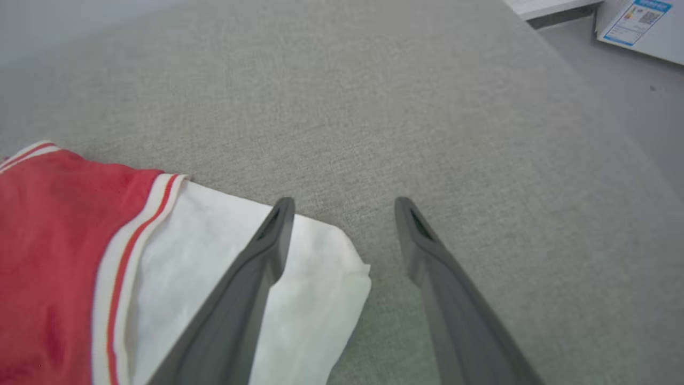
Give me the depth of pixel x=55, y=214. About 12.5 cm
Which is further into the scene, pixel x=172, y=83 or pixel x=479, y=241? Pixel x=172, y=83
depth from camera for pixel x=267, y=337 About 12.2 cm
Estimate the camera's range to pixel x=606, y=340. About 11.8 cm
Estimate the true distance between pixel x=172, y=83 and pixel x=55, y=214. About 12.2 cm
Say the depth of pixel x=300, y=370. About 11.9 cm
